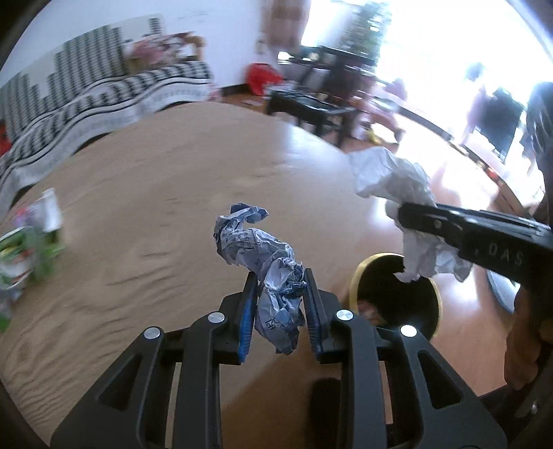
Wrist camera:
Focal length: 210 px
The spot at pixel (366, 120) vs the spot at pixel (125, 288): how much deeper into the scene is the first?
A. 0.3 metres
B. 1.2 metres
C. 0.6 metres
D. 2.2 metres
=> B
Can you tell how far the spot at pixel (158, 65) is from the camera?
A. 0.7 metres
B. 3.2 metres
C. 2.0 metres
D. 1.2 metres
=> A
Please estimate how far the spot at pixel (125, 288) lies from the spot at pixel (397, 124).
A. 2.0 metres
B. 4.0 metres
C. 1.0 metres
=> A
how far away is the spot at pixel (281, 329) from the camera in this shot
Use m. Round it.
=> 0.1 metres
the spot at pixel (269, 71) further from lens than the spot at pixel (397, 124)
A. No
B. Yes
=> B
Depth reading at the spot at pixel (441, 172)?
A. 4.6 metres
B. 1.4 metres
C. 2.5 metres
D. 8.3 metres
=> B
